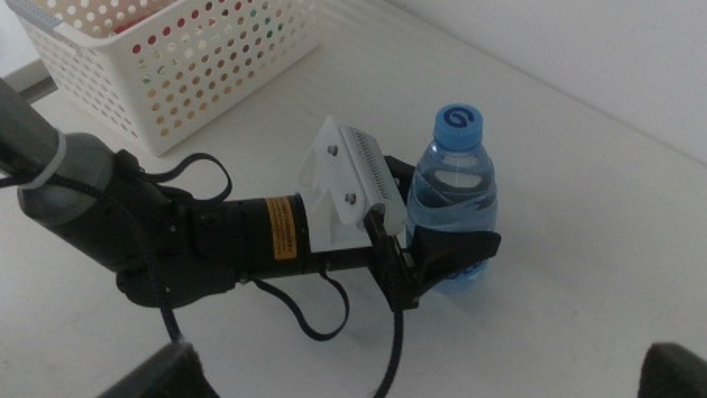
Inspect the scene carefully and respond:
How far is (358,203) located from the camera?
1.394ft

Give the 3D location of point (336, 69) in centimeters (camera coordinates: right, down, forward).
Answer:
(-1.8, -13.8, 75.3)

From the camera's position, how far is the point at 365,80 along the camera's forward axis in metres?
0.739

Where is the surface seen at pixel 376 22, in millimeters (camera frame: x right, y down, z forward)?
(27, -200, 806)

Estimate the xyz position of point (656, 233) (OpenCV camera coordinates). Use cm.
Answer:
(25.4, 2.9, 58.6)

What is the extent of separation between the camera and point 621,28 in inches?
24.51

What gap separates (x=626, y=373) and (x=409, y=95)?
1.135ft

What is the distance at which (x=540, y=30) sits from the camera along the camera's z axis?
2.268 ft

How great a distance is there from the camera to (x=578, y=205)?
0.611 meters

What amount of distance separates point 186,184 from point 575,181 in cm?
35.2

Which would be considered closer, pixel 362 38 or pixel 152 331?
pixel 152 331

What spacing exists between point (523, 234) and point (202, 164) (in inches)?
11.86

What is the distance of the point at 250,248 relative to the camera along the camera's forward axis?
0.444 metres

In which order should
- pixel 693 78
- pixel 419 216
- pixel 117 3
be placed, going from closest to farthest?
pixel 419 216 < pixel 693 78 < pixel 117 3

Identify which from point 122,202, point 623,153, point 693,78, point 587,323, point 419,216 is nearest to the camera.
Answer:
point 122,202

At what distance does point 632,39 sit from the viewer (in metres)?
0.621

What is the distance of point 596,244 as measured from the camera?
581 millimetres

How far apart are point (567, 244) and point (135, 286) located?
0.344m

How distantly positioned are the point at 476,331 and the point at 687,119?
285 millimetres

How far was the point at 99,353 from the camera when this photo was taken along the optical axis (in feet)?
1.749

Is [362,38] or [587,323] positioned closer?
[587,323]

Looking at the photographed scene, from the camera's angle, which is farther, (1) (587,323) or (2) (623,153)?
(2) (623,153)

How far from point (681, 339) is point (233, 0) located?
46.6 cm
